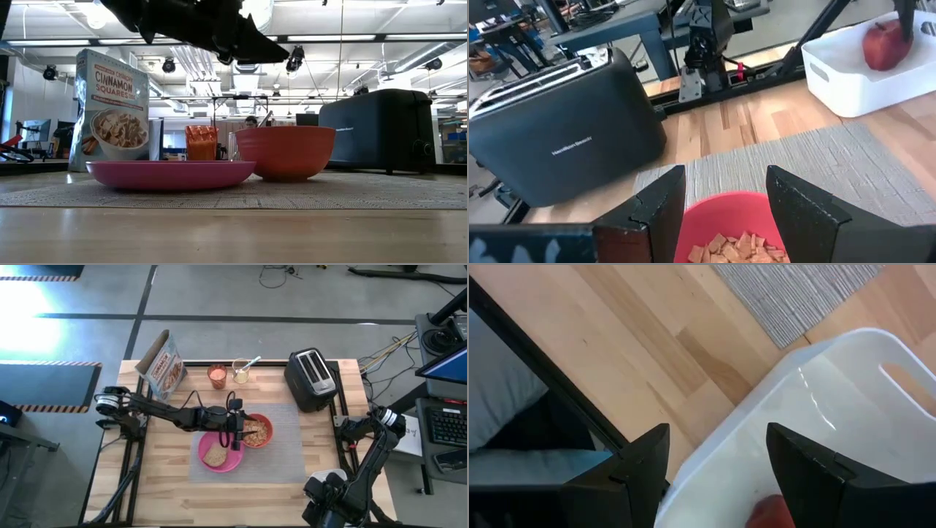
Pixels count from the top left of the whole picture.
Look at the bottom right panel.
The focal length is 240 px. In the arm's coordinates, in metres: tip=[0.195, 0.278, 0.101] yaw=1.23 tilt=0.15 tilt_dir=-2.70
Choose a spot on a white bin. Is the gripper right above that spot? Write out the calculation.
White bin: at (819, 411)
Where the gripper would land: (726, 388)
Offset right in the image ~ 0.082 m
Offset up in the image ~ -0.019 m
Image right, in the arm's axes = (cos(yaw), sin(yaw)) = (cos(1.23), sin(1.23)) = (0.334, 0.942)
Image up, in the arm's axes = (-sin(yaw), cos(yaw)) = (-0.942, 0.334)
Move = offset right * image right + offset up * image up = 0.082 * (0.334, 0.942) + (-0.019) * (-0.942, 0.334) = (0.045, 0.071) m
New position = tip + move = (0.195, 0.278) + (0.045, 0.071) = (0.240, 0.349) m
Distance to move = sqrt(0.045**2 + 0.071**2) = 0.084 m
Lined up (within 0.02 m)? 0.084 >= 0.02, so no
